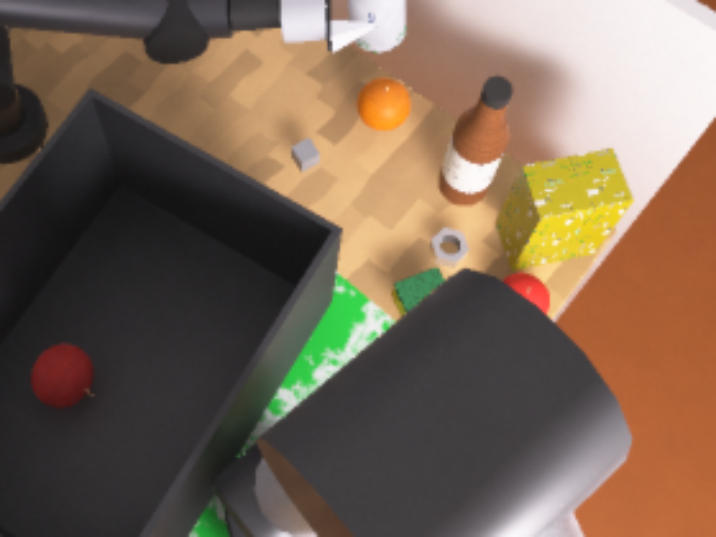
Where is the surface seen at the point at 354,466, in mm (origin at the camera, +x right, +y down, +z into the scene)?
(-2, 75, 414)

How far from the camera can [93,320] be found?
3.896 feet

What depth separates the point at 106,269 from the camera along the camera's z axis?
1209 mm

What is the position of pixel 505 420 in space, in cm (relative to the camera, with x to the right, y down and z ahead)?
(5.6, 5.8, 42.4)

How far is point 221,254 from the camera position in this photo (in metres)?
1.23

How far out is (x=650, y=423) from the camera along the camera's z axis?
1.83 m

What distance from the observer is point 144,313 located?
119.5 centimetres

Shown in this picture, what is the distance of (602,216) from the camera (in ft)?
3.74

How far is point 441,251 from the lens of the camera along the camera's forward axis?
122.8 centimetres

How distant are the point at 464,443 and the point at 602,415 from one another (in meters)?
0.06

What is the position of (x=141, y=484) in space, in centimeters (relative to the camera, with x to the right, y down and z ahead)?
(-23.0, 22.8, 113.1)

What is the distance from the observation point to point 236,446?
1.10 meters

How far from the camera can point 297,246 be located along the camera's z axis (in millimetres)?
1102
